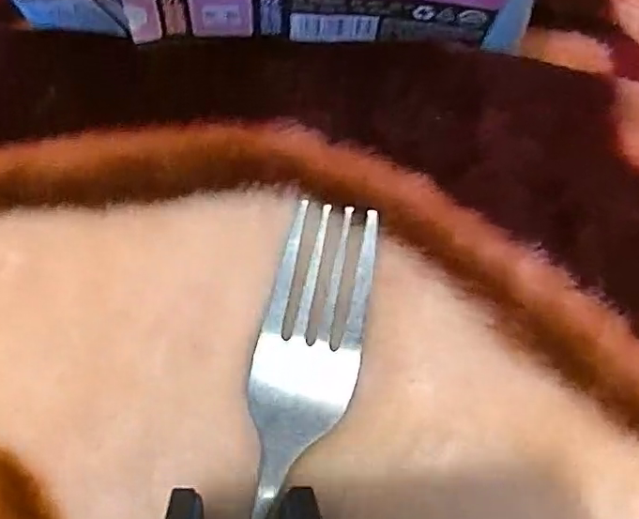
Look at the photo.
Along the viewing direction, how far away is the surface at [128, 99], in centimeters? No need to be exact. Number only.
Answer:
16
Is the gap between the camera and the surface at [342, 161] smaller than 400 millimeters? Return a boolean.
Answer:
True
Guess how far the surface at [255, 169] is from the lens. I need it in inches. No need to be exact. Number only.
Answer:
6
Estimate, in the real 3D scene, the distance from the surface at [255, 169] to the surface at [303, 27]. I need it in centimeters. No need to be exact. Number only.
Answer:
5
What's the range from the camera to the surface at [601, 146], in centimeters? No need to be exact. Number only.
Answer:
15
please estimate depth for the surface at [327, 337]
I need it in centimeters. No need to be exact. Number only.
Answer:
13
